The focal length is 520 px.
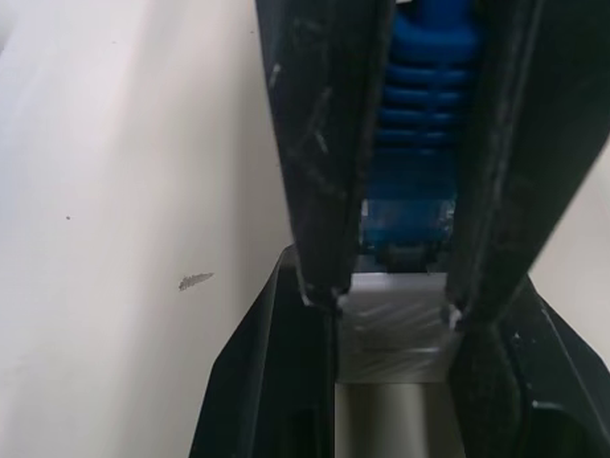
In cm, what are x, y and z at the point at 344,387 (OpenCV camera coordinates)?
(0.7, 2.7, 9.1)

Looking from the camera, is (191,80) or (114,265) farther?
(191,80)

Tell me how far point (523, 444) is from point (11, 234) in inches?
4.60

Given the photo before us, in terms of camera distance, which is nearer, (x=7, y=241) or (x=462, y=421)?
(x=462, y=421)

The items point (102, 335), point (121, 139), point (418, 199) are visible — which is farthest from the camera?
point (121, 139)

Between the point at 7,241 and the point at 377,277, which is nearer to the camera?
the point at 377,277

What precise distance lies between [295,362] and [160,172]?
0.084m

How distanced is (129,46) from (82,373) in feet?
0.366

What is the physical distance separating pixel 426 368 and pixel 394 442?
1.5 cm

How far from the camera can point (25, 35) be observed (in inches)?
6.96

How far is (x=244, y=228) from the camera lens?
0.121 metres

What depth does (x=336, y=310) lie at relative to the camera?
0.231ft

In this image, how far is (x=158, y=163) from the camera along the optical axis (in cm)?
13.7

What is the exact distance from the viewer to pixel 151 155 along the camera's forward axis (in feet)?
0.455

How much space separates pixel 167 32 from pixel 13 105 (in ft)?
0.174

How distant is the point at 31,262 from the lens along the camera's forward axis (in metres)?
0.120

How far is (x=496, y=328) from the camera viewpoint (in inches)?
2.63

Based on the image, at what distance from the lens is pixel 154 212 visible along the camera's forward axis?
12.6 cm

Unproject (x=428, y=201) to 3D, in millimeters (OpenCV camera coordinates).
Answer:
(16, -3, 65)

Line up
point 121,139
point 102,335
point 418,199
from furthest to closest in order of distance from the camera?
1. point 121,139
2. point 102,335
3. point 418,199

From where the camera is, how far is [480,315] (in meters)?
0.061

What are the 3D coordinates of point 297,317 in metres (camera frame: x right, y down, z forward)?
(-0.001, 0.011, 0.069)
